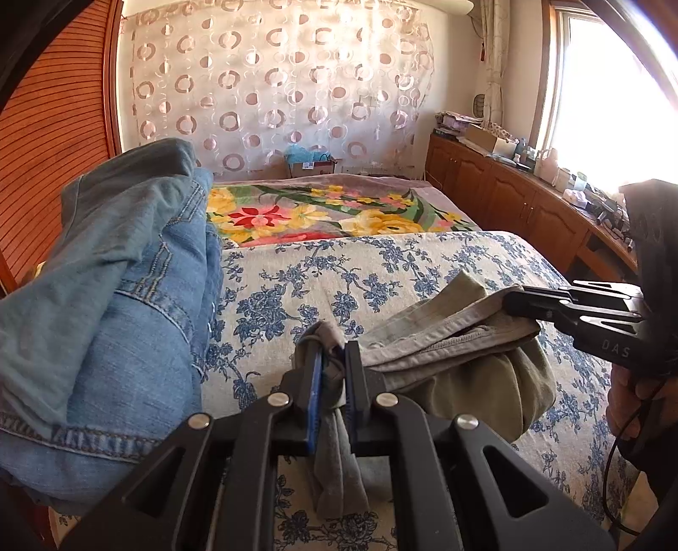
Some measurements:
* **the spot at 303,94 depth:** 1478mm
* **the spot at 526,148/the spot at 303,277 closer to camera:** The spot at 303,277
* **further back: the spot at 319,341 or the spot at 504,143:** The spot at 504,143
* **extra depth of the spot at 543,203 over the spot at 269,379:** 846mm
